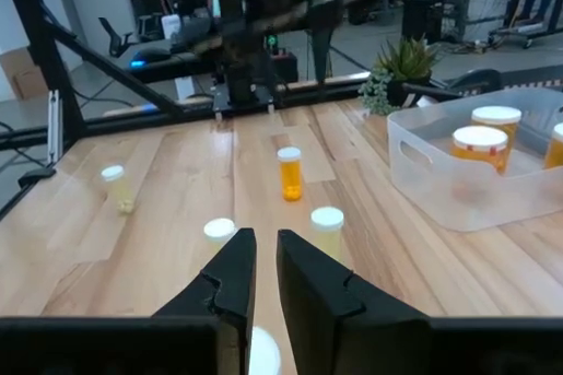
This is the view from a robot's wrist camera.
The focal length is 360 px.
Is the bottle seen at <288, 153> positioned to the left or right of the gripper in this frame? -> right
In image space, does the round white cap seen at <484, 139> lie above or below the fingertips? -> above
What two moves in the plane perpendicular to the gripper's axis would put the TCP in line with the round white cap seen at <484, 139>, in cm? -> right by 22.9 and down by 2.7
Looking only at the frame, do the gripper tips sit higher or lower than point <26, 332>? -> higher
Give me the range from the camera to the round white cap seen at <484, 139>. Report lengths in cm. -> 34.4
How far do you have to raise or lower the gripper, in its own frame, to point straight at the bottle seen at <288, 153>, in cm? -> down by 5.7
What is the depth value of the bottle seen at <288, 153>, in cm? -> 40.4
